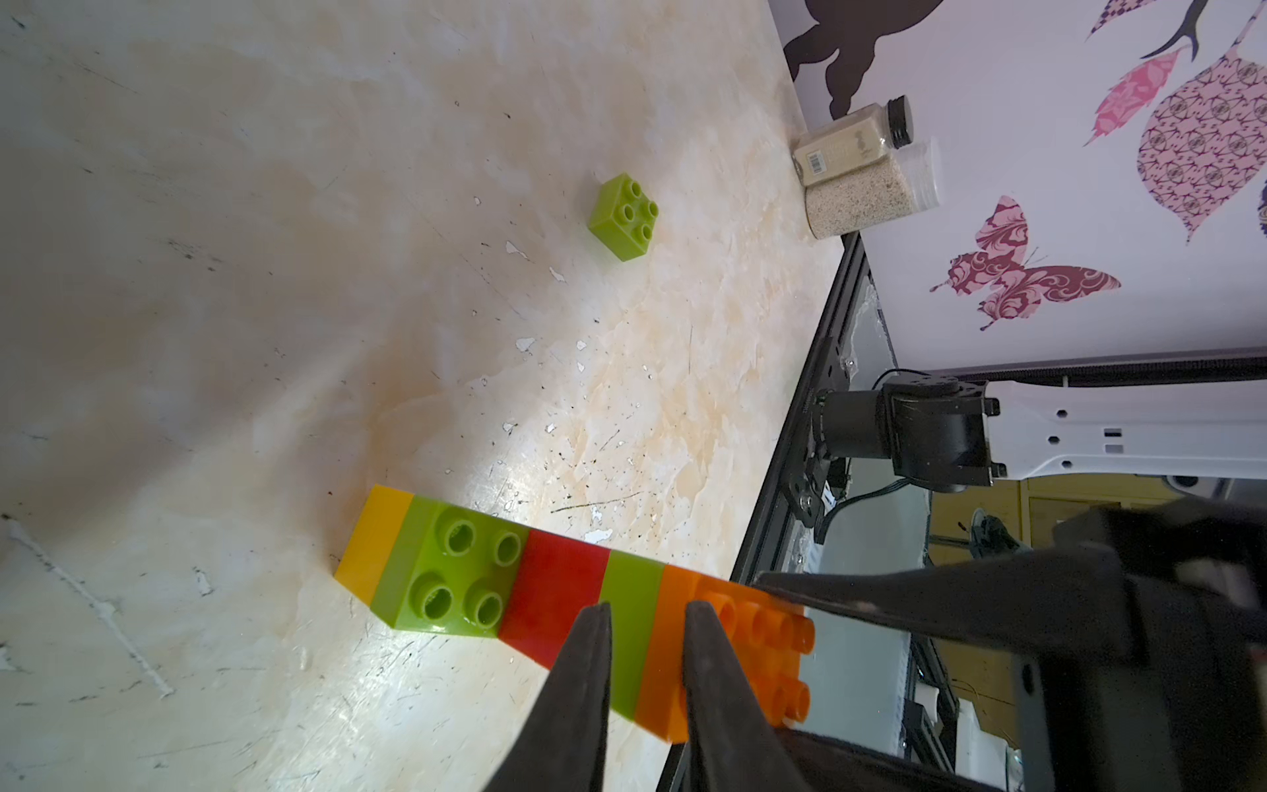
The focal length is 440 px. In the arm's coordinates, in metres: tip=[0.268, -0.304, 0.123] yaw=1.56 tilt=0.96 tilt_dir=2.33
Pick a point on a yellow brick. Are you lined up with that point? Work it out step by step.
Yellow brick: pixel (371, 542)
Where the gripper would land if lowered vertically: (495, 573)
Offset right in the image ≈ -0.024 m
Offset up in the image ≈ 0.007 m
Image right, in the arm's axes = (cos(yaw), sin(yaw)) = (cos(1.56), sin(1.56)) = (0.011, 1.000)
Image up, in the arm's axes = (-sin(yaw), cos(yaw)) = (-1.000, 0.011)
Move = offset right × image right + offset up × image up = -0.024 × (0.011, 1.000) + 0.007 × (-1.000, 0.011) = (-0.007, -0.024) m
Target = tip + move = (0.268, -0.304) + (-0.007, -0.024) = (0.261, -0.328) m
Distance to move = √((-0.007)² + (-0.024)²) = 0.025 m
Lined up (within 0.02 m)? 0.025 ≥ 0.02, so no
